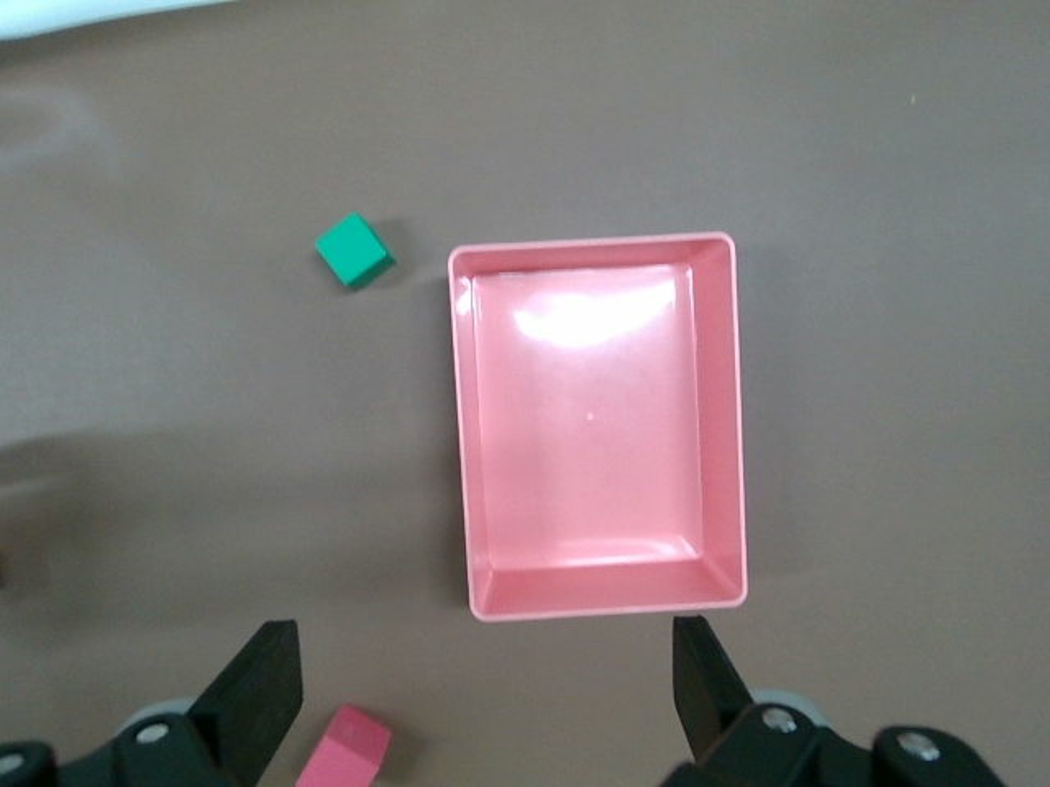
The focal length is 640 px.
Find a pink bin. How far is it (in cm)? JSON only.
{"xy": [599, 359], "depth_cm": 63.3}
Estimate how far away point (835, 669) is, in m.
0.655
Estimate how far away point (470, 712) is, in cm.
65.9
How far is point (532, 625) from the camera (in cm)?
65.3
